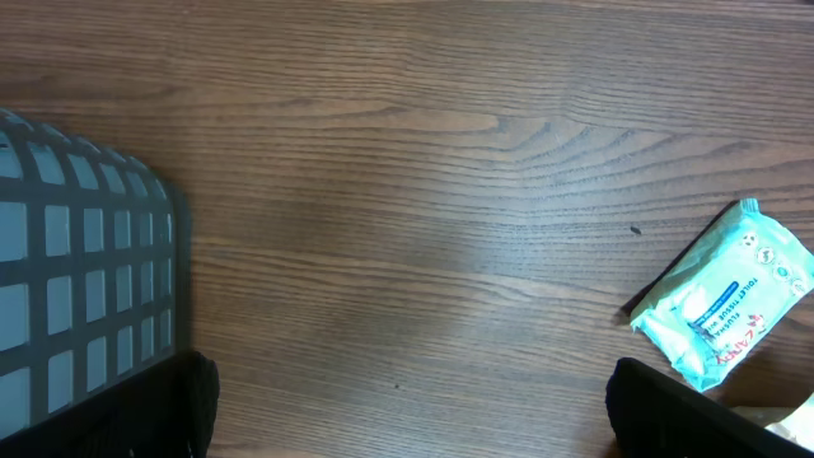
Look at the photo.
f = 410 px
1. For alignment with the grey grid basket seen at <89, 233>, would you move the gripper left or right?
left
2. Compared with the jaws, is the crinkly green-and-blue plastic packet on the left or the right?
right
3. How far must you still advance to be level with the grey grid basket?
4.5 inches
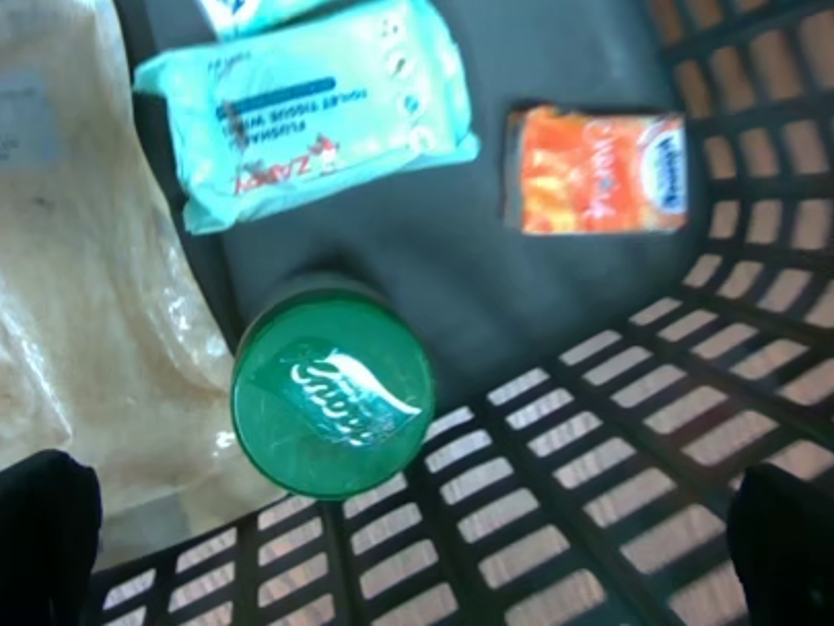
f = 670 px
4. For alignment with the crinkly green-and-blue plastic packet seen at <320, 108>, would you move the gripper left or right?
left
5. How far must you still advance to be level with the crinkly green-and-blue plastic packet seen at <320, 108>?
7.6 inches
